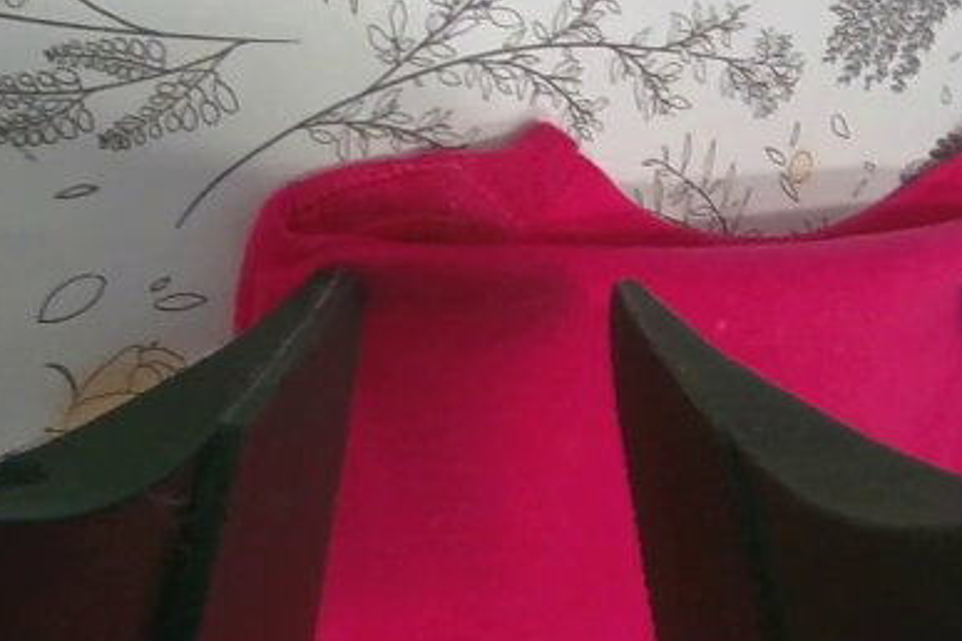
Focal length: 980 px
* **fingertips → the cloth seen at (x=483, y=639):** 68 mm
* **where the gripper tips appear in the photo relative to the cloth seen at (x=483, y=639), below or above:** above
